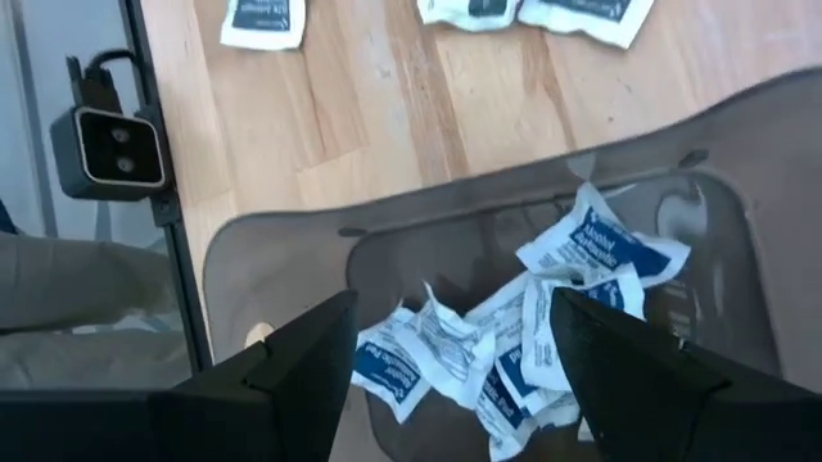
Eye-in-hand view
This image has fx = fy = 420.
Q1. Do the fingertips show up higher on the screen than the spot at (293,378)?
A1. Yes

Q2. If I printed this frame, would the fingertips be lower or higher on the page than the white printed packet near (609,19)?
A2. Lower

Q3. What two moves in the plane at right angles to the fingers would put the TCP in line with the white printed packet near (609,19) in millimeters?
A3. Right by 70 millimetres; up by 78 millimetres

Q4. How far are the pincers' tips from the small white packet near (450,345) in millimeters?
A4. 67 millimetres

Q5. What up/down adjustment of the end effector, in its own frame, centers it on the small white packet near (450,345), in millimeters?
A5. Down by 47 millimetres

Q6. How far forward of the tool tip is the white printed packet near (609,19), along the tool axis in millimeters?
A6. 93 millimetres

